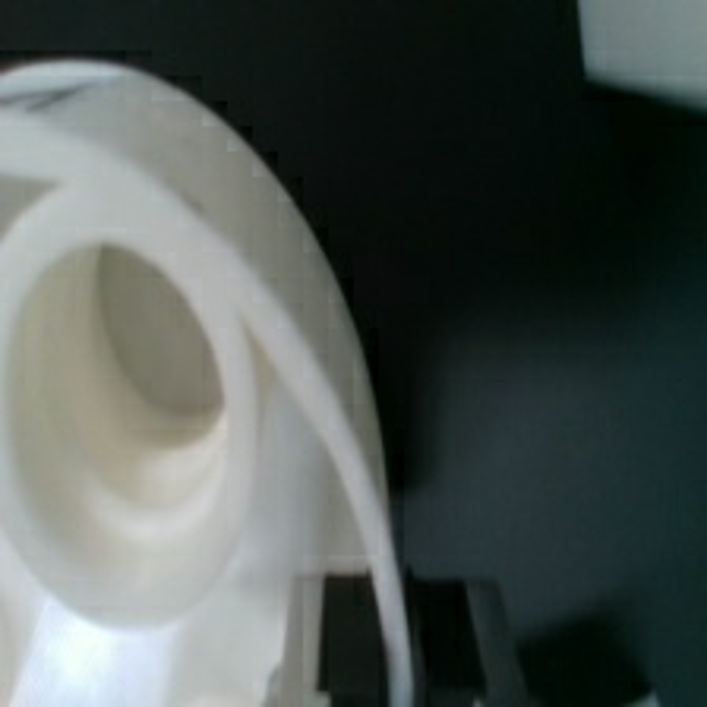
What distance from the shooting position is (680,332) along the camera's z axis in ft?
0.315

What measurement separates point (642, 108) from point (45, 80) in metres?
0.098

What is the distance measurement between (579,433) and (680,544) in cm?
2.9

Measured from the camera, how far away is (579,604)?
10.7 cm

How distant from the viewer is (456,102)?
8.4cm

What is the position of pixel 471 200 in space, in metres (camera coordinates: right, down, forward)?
(0.020, -0.015, 0.088)

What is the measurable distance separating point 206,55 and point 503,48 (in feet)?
0.159

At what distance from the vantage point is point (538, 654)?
10.9cm

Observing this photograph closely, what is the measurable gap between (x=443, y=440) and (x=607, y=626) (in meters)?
0.046

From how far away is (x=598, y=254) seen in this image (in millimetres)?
92

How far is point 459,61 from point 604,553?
6.6 cm

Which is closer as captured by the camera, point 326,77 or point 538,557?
point 326,77

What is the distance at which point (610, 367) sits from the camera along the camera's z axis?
96mm

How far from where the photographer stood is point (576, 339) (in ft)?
0.311

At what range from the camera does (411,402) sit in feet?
0.311

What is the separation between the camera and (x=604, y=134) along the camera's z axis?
0.287ft

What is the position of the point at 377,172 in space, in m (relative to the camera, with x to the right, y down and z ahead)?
(0.003, -0.017, 0.086)

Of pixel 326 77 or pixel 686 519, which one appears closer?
pixel 326 77

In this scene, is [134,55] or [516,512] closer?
[134,55]

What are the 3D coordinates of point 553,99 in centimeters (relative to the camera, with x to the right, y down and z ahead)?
(3.3, -2.4, 8.5)
